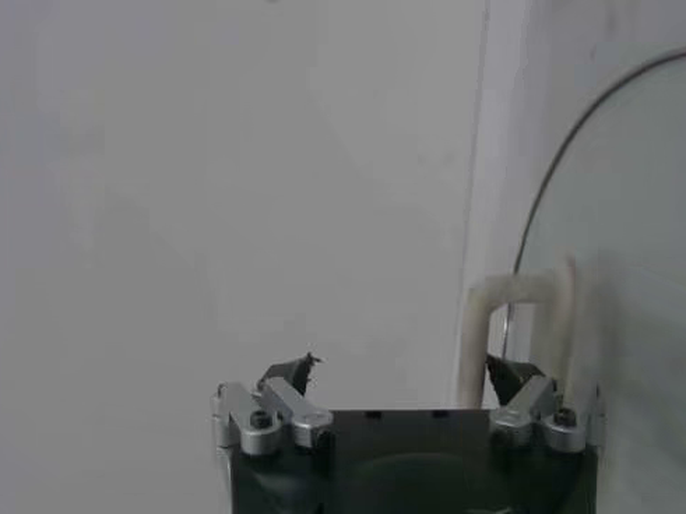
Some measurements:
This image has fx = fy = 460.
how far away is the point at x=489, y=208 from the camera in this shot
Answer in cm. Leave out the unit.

45.1

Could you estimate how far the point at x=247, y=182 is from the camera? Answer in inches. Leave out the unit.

21.0

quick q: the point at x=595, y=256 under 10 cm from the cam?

No.

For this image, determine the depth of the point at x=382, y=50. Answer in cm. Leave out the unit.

53.4

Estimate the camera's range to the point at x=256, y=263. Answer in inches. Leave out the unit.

21.1

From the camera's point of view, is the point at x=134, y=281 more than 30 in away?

No.

